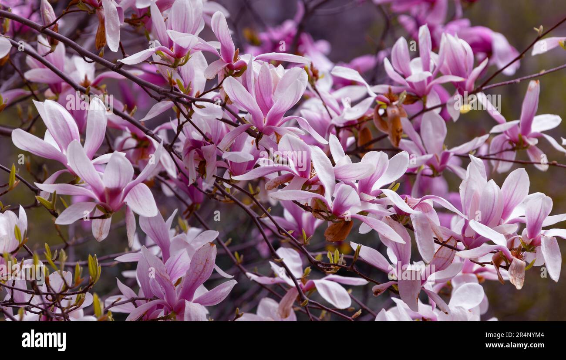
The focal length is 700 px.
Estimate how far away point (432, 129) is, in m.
0.70
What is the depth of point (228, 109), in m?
0.58
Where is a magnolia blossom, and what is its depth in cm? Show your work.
Position in the image: (320, 285)
Endpoints: (247, 273), (367, 283)
Apparent size = √((367 - 247)² + (283 - 273)²) = 120 px
True size ≈ 11.5 cm
Distance from the camera = focal length · true size / apparent size = 700 · 11.5 / 120 = 67.1 cm
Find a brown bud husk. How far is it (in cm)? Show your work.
Position in the image: (394, 124)
Endpoints: (394, 105), (395, 147)
Apparent size = √((395 - 394)² + (147 - 105)²) = 42 px
True size ≈ 4.1 cm
Distance from the camera = focal length · true size / apparent size = 700 · 4.1 / 42 = 68.3 cm
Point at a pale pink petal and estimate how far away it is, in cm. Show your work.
Position in the image: (216, 294)
Endpoints: (198, 303), (237, 282)
Apparent size = √((237 - 198)² + (303 - 282)²) = 44 px
True size ≈ 3.7 cm
Distance from the camera = focal length · true size / apparent size = 700 · 3.7 / 44 = 58.9 cm
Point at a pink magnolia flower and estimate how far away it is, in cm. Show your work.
Position in the image: (106, 190)
Endpoints: (39, 188), (150, 190)
Apparent size = √((150 - 39)² + (190 - 188)²) = 111 px
True size ≈ 8.4 cm
Distance from the camera = focal length · true size / apparent size = 700 · 8.4 / 111 = 53.0 cm
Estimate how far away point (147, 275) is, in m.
0.58
